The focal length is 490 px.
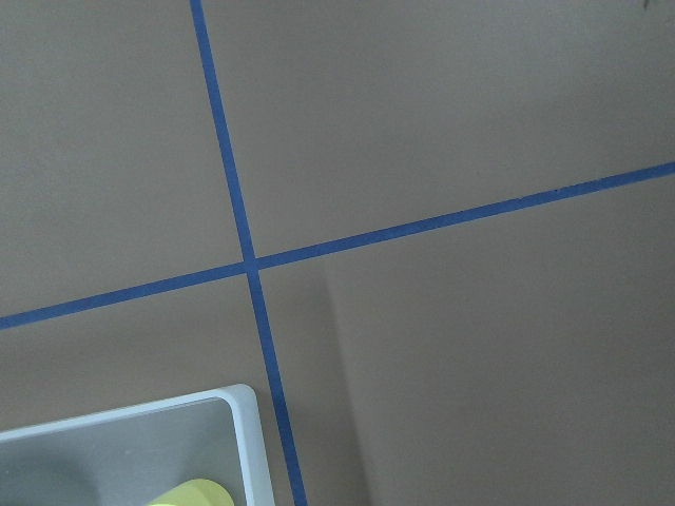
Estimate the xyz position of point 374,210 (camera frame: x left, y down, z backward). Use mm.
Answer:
(-31, -39, -415)

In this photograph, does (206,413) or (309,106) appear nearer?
(206,413)

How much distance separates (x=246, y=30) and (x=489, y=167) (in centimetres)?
24.5

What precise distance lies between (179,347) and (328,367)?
0.123 m

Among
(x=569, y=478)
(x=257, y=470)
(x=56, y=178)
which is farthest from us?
(x=56, y=178)

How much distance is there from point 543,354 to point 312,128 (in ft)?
0.885

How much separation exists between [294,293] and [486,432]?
191mm

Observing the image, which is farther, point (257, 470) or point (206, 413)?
point (206, 413)

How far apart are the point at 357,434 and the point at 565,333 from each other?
189mm

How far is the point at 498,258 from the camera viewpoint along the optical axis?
16.08 inches

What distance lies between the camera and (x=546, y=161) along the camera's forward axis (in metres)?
0.417

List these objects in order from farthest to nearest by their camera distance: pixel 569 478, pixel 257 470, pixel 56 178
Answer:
pixel 56 178
pixel 569 478
pixel 257 470

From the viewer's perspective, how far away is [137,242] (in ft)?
1.359

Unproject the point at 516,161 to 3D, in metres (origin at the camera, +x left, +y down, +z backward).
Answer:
(-0.152, -0.080, -0.418)

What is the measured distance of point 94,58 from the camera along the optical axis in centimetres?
43.3

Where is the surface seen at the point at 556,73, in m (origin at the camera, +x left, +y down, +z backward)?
(-0.190, -0.159, -0.426)

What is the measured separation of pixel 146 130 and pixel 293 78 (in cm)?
13.6

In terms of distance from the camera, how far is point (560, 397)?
39.5 centimetres

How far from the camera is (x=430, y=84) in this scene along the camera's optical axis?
1.399 ft

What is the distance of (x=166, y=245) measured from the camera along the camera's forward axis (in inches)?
16.29

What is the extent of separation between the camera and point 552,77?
42.6 cm

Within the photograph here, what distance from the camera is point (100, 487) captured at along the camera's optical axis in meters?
0.390
